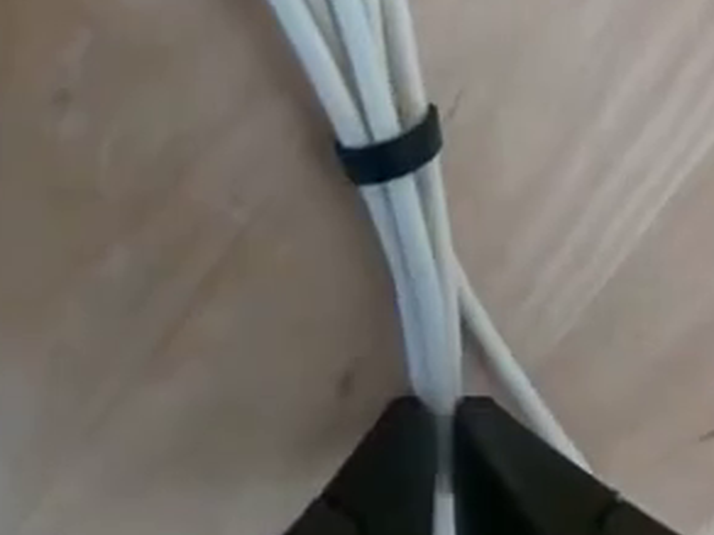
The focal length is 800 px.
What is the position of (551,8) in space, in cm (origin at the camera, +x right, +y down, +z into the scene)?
(2.5, -3.3, 10.1)

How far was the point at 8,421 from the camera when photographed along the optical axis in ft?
0.299

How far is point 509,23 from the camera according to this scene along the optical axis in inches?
3.94

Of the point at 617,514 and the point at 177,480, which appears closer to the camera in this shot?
the point at 617,514

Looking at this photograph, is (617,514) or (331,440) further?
(331,440)

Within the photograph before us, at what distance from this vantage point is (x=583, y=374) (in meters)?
0.115

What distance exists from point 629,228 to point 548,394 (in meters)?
0.026

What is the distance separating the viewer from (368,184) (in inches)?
3.77

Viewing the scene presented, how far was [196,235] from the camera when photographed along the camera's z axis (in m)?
0.093

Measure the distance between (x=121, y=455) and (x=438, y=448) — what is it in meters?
0.039

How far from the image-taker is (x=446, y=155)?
3.98 inches

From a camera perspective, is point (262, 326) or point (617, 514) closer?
point (617, 514)

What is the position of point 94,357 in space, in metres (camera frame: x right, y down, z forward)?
(-0.031, 0.011, 0.093)

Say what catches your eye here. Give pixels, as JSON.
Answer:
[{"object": "black tie", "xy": [387, 147]}]

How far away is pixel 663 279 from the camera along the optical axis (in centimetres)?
11.6

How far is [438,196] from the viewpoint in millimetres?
99

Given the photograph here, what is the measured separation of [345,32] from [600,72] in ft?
0.121

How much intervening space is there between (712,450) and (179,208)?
0.306 feet
